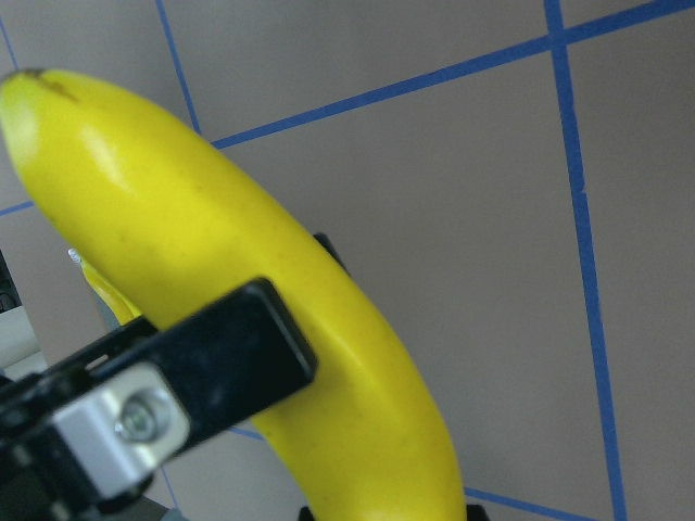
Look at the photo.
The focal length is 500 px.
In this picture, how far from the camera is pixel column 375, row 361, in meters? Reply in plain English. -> From the lens, pixel column 375, row 361 is about 0.105 meters away.
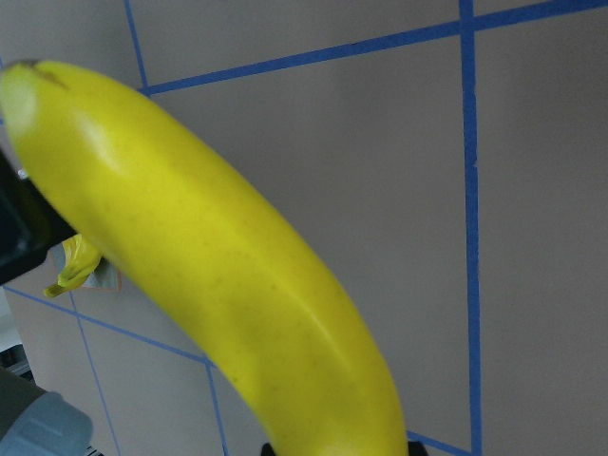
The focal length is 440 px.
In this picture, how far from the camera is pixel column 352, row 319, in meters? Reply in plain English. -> From the lens, pixel column 352, row 319 is about 0.114 meters away.
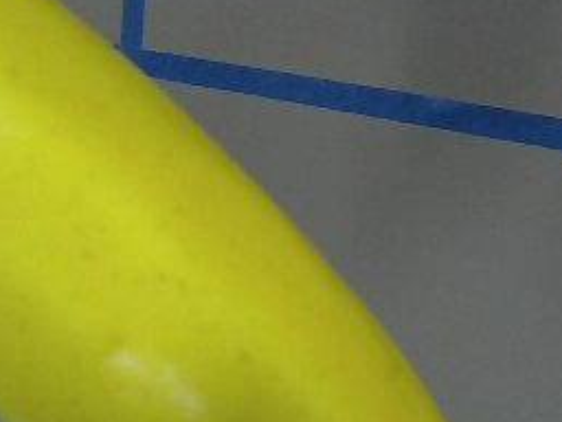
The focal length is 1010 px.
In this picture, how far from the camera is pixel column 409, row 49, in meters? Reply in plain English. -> From the lens, pixel column 409, row 49 is about 0.336 meters away.
